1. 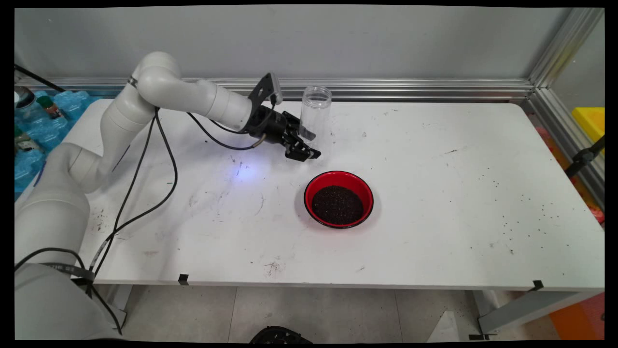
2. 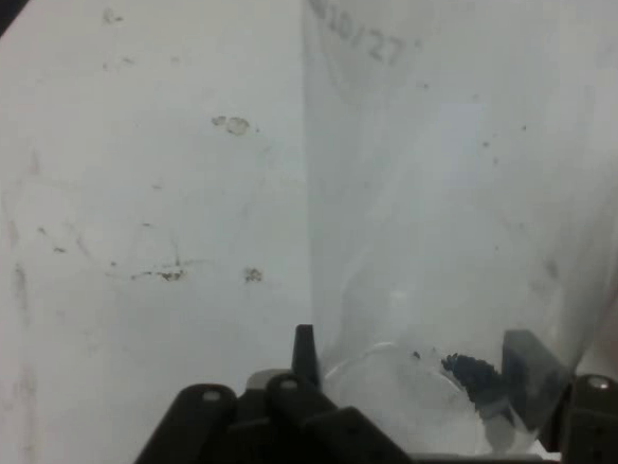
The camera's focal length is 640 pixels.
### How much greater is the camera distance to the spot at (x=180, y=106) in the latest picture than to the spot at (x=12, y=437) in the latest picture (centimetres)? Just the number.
10.8

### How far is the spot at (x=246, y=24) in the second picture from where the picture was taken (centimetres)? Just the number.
38.4

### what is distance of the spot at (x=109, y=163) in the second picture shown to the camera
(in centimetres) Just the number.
31.8

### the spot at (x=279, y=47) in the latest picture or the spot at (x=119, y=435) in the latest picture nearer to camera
spot at (x=119, y=435) in the latest picture

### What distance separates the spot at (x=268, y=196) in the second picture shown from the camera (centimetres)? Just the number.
30.3

